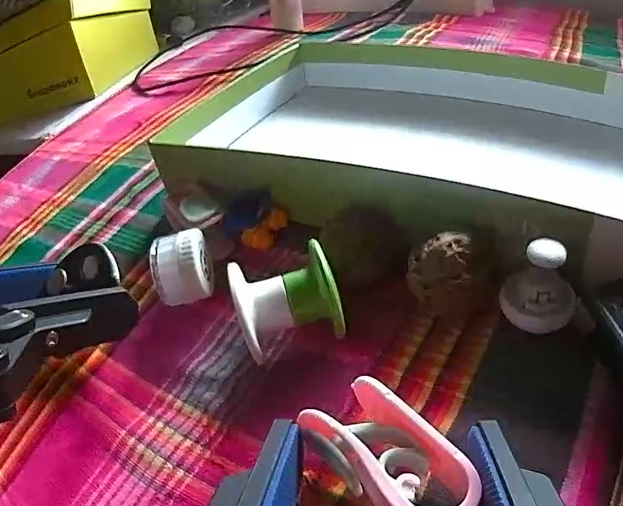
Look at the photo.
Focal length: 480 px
The estimated depth of the green-and-white spool seen at (291,297) from the camera is 5.8 inches.
The estimated depth of the spot at pixel (137,367) from the camera is 6.6 inches.
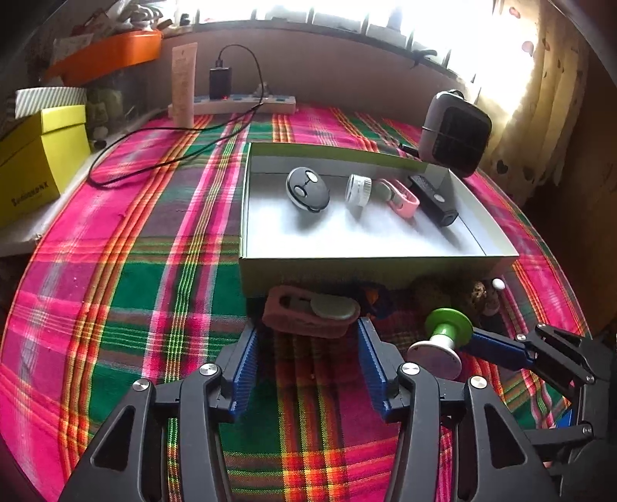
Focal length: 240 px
The estimated depth of the white cylinder seen at (358,190) from the camera is 7.6 inches.
The estimated depth of the grey heater seen at (455,133) from the camera is 10.8 inches.
